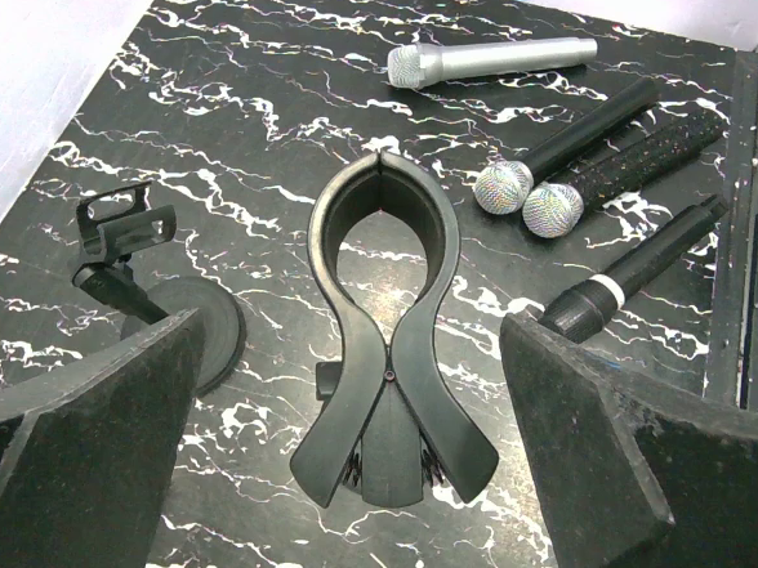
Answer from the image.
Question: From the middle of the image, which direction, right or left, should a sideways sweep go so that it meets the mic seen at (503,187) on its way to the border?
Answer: Right

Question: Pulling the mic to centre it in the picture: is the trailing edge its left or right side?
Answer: Right

